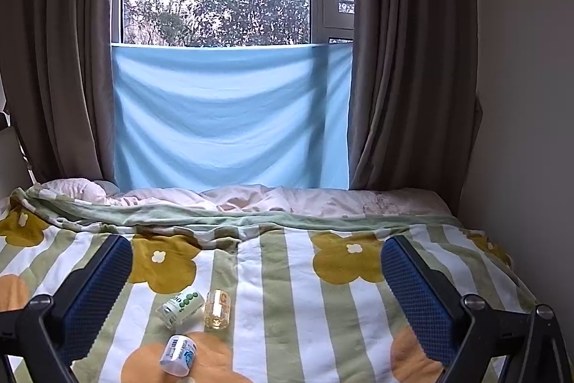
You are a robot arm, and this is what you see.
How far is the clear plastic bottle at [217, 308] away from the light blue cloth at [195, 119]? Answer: 0.84 m
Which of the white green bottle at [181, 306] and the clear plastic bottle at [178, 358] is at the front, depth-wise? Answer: the clear plastic bottle
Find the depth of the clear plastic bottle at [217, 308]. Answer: 0.62 m
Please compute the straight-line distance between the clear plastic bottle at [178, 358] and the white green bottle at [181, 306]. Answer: 0.14 m
